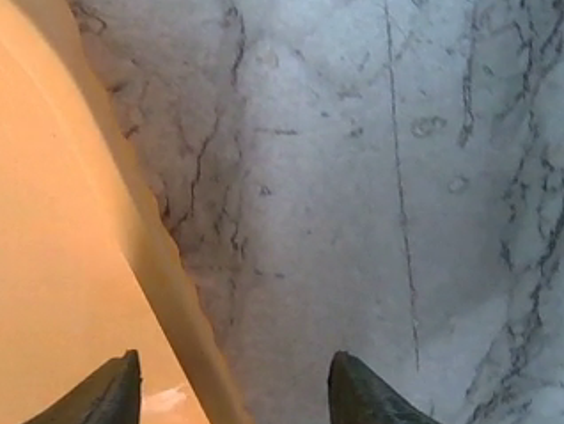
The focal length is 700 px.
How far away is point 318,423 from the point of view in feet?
0.828

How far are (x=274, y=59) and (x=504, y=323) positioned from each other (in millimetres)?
123

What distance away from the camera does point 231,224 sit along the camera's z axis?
0.650 feet

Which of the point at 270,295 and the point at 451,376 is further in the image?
the point at 451,376

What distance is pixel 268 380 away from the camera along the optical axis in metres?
0.237

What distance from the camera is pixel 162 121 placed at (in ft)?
0.585

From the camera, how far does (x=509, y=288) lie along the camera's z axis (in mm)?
225

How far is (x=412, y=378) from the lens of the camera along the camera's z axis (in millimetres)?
245

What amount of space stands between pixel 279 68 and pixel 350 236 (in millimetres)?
56

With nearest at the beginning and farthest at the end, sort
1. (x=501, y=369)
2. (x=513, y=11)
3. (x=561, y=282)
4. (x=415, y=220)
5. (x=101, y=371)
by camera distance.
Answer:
(x=101, y=371)
(x=513, y=11)
(x=415, y=220)
(x=561, y=282)
(x=501, y=369)

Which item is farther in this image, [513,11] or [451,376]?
[451,376]

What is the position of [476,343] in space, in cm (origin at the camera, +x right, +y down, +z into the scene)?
(6.6, 4.5, 23.8)

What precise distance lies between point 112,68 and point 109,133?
0.202 ft

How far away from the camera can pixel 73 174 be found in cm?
18.2

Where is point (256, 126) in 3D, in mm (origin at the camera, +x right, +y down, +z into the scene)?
(-7, -21, 182)

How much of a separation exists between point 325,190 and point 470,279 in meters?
0.060

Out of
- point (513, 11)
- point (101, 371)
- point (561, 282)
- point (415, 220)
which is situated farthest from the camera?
point (561, 282)

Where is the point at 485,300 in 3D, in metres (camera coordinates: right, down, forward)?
(0.066, 0.029, 0.227)

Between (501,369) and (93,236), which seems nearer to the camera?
(93,236)

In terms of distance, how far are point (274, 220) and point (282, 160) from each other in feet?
0.063

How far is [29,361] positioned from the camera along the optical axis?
216 millimetres

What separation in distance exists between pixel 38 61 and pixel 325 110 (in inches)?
3.73

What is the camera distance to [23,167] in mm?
180
